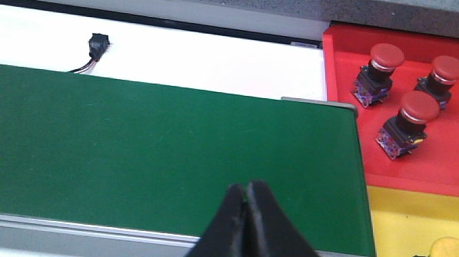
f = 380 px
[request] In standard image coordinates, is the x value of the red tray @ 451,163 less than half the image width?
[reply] No.
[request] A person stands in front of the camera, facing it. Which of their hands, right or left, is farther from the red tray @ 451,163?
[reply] Right.
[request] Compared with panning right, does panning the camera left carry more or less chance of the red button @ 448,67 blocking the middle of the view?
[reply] Less.
